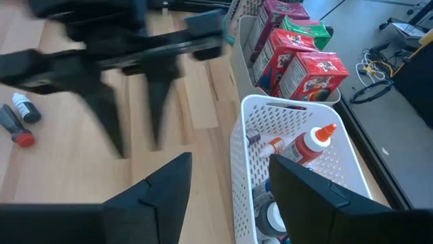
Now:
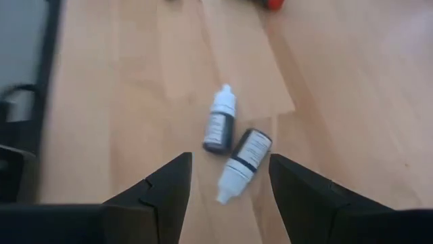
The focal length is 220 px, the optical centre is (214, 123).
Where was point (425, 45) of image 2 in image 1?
[104, 189]
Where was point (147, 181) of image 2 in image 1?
on the gripper
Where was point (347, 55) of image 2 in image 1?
[53, 189]
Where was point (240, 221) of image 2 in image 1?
out of view
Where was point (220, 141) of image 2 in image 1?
out of view
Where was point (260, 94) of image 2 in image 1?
out of view
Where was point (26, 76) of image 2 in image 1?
out of view
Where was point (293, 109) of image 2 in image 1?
out of view
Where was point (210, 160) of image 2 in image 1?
out of view
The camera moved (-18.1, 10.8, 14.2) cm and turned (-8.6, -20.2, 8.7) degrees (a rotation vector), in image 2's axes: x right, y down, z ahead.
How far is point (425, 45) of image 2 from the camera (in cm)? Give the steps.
Same point in image 1: (104, 189)
Lens distortion: small
Without the rotation = (104, 189) rotated by (8.6, 20.2, -8.7) degrees = (199, 158)
Shift in x = 199 - 425 = -226 px
Pixels from centre = 199 - 214 = -15 px
Depth = (focal length * move right - pixels from centre * move ahead) / shift = (220 * (-18.1) - (-15) * 14.2) / (-226) = (-3982 - (-213)) / (-226) = -3769 / (-226) = 16.7 cm
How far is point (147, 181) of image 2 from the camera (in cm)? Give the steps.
Same point in image 1: it moves with the camera, so can't triangulate
Depth ≈ 7.3 cm
